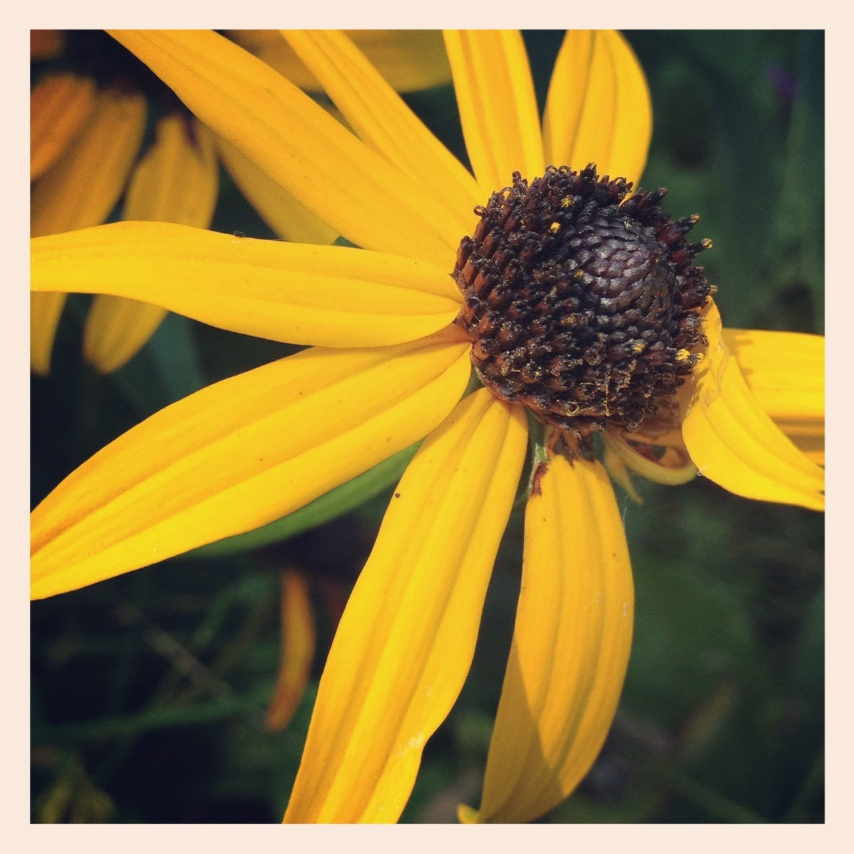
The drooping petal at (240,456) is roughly 0.9 cm across.
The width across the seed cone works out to 1.6 cm.
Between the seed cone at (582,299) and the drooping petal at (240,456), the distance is 2.3 cm.
